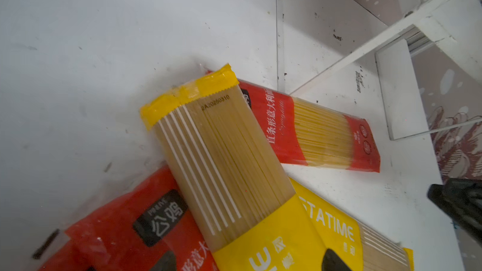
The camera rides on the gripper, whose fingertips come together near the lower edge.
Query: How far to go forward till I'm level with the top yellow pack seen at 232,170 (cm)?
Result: 7.6
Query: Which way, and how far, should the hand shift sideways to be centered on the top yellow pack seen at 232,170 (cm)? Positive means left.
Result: 1.1
